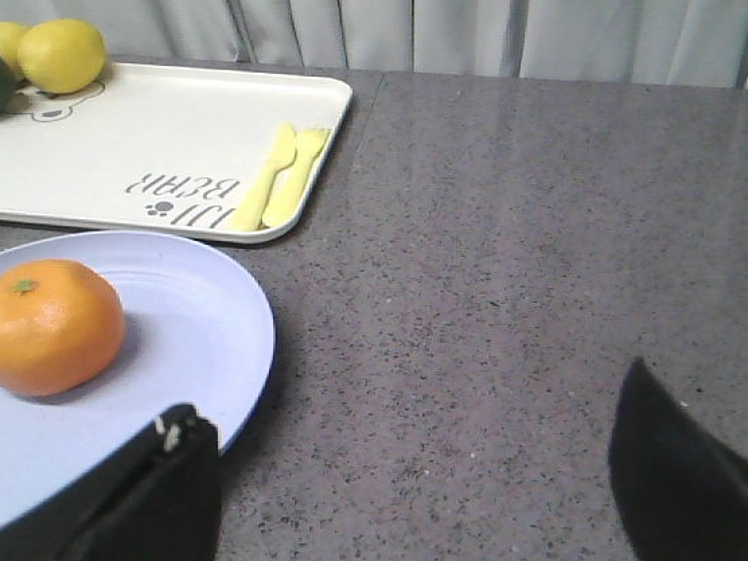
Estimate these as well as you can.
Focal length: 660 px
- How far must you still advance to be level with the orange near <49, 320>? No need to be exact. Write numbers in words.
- twenty centimetres
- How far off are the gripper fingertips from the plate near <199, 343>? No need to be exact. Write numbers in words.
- thirty centimetres
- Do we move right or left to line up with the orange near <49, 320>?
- left
